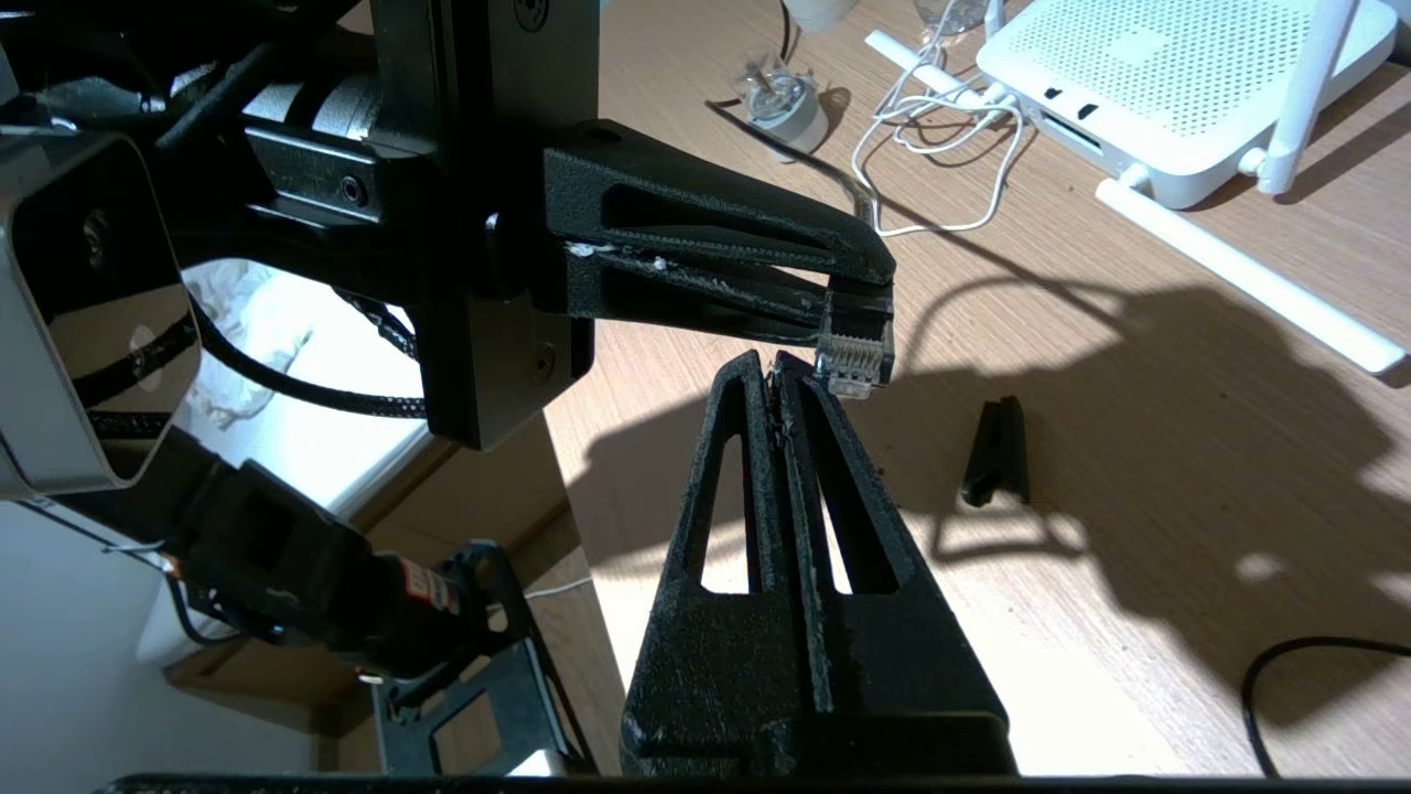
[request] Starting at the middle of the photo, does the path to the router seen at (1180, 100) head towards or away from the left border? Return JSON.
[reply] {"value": "away from"}
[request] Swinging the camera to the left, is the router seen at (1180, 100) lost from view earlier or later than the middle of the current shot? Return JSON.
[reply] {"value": "earlier"}
